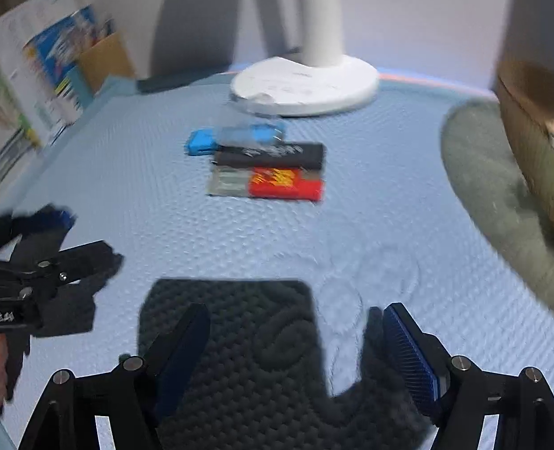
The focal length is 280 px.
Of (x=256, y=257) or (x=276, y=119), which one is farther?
(x=276, y=119)

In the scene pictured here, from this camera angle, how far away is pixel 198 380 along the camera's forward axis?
119mm

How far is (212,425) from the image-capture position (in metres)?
0.104

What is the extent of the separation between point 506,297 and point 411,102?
20.3cm

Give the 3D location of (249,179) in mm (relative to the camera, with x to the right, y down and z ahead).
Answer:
(-19, -31, 187)

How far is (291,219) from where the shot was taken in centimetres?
17.0

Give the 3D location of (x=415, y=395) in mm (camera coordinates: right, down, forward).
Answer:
(45, 57, 71)

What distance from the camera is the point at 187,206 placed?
19.2 centimetres

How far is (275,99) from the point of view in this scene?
0.237 meters

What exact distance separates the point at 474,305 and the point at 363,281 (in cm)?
6.6

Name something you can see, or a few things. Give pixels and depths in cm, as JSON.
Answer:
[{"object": "tan box-like holder", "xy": [105, 51], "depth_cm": 34.0}]

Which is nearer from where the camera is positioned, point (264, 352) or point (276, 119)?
point (264, 352)

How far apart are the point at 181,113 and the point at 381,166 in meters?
0.223

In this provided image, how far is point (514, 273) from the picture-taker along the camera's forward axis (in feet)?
0.391

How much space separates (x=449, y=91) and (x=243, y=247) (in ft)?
0.917

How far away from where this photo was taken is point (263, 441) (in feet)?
0.319

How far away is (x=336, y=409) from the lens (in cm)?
10.2

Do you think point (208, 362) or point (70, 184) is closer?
point (208, 362)
